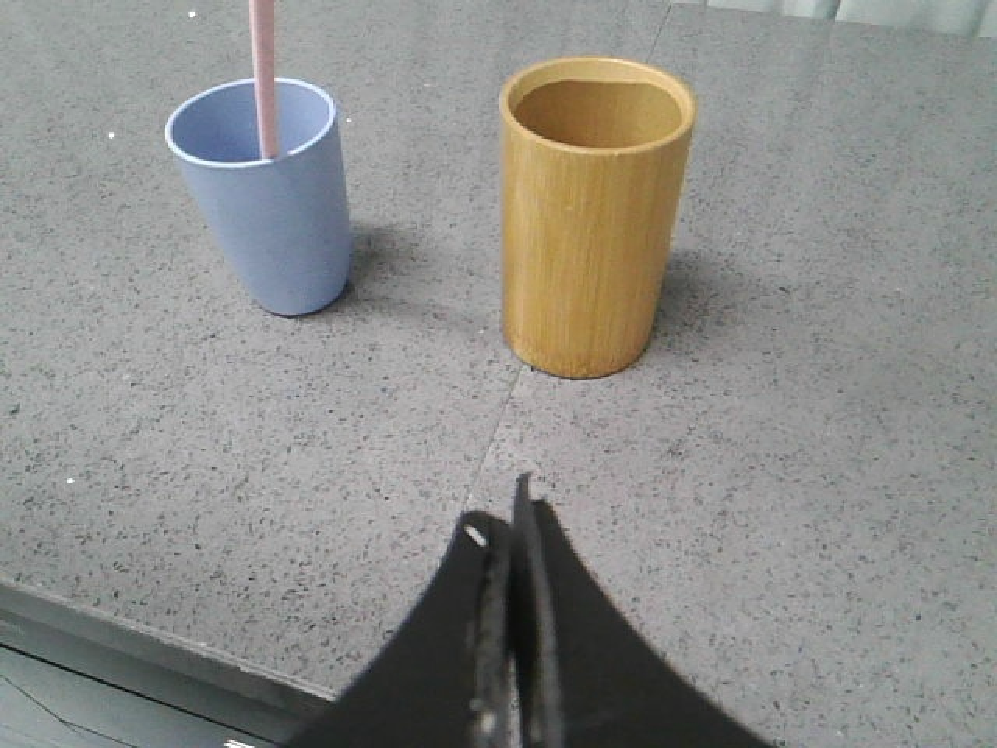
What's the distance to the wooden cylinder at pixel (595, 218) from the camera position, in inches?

12.5 inches

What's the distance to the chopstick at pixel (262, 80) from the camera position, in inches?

11.8 inches

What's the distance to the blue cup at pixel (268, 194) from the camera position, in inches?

13.8 inches

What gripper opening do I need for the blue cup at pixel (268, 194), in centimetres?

7.2 centimetres

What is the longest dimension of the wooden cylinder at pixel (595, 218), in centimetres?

14.9 centimetres

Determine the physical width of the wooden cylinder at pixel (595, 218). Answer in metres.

0.077 metres

